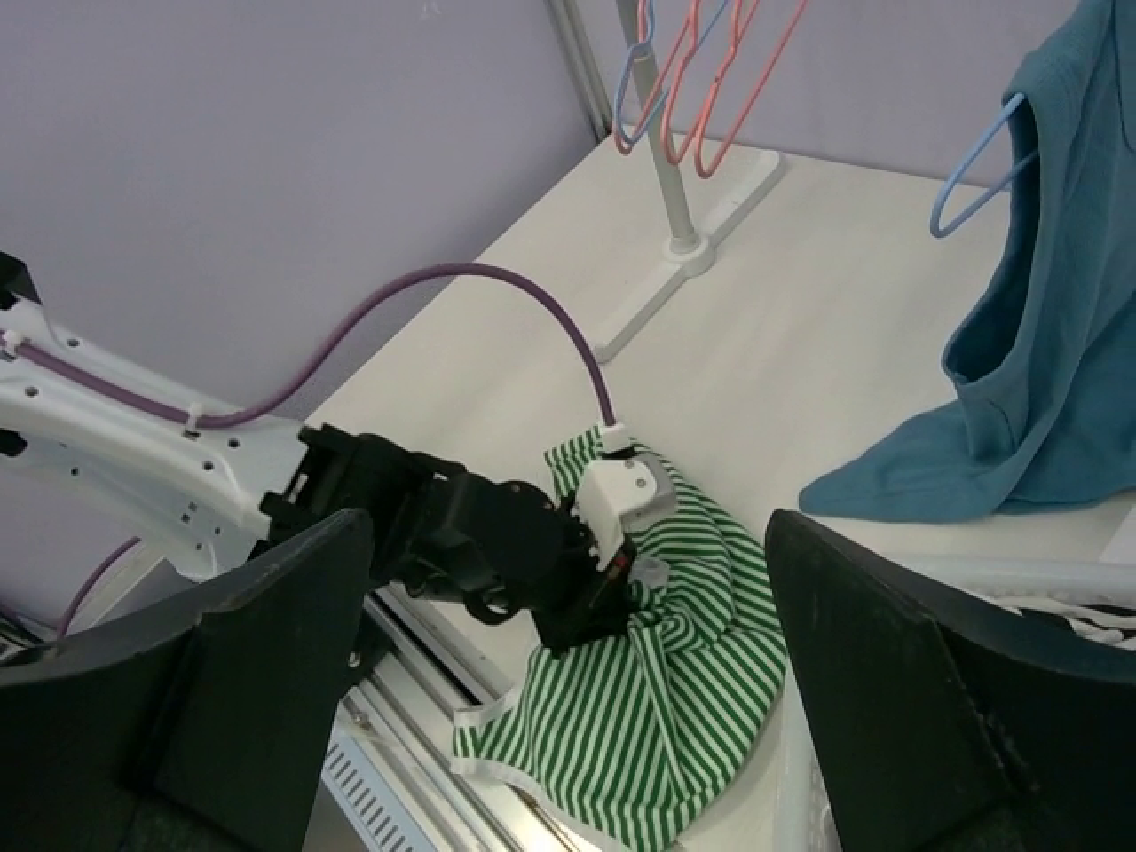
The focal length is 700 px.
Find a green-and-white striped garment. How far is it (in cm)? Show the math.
Location: (625, 732)
Edges: (548, 806), (757, 544)
Span in pixels = √((757 − 548)² + (806 − 544)²) = 335 px
Physical span ≈ 26.0 cm
Depth = focal length × physical span / span in pixels = 700 × 26.0 / 335 = 54.3 cm
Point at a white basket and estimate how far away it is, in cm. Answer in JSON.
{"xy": [803, 826], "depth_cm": 37.5}
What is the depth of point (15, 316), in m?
0.364
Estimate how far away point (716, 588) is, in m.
0.550
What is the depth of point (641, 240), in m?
0.882
